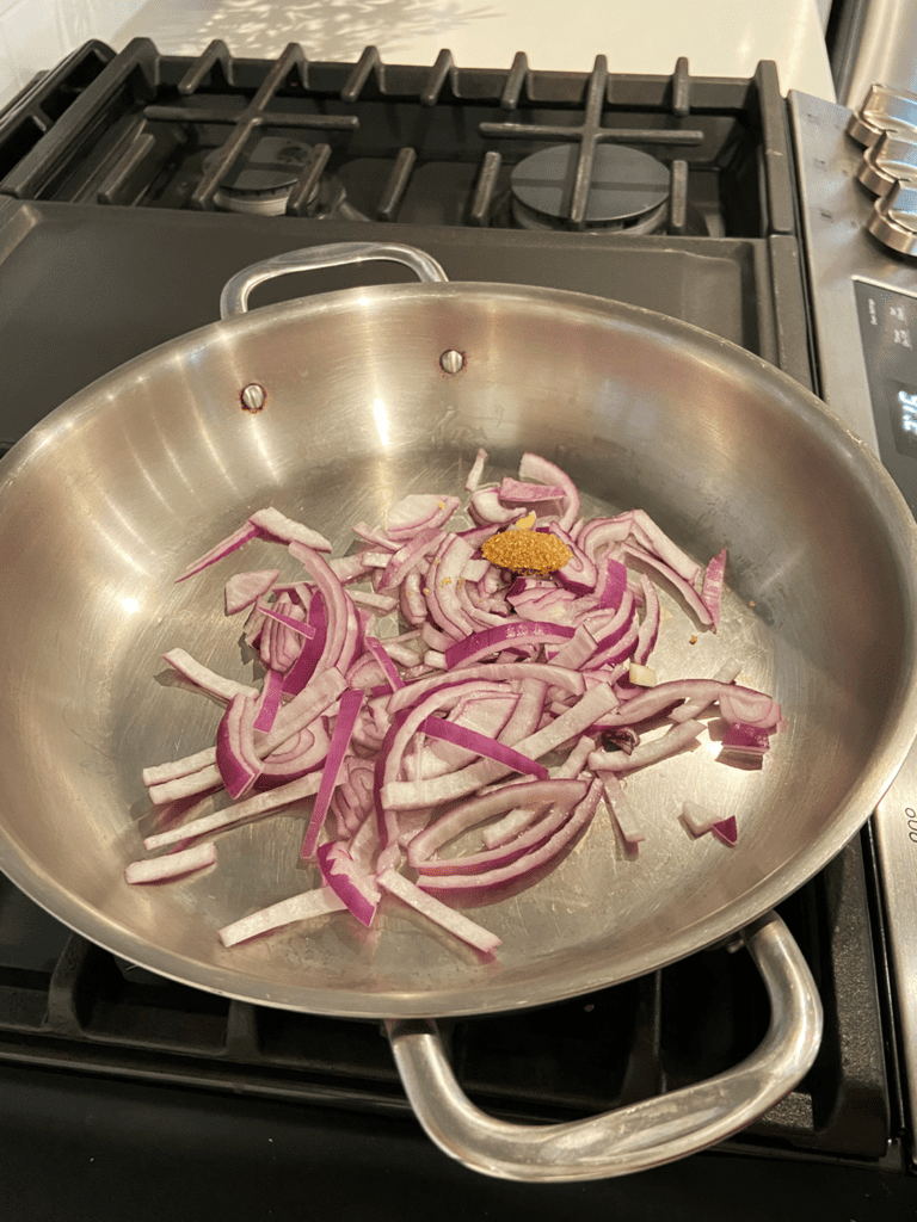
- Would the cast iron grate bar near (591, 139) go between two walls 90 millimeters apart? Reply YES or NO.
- NO.
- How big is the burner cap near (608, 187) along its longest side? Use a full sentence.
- The length of the burner cap near (608, 187) is about 89 millimeters.
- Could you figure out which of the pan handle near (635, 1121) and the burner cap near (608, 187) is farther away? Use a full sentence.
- Of the pan handle near (635, 1121) and the burner cap near (608, 187), the one farther from the camera is the burner cap.
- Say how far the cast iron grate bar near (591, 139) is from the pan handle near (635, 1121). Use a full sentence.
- distance from the cast iron grate bar near (591, 139) to the pan handle near (635, 1121) is roughly 562 millimeters
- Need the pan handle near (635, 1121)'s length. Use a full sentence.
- Tip to tip, the pan handle near (635, 1121) measures about 125 millimeters.
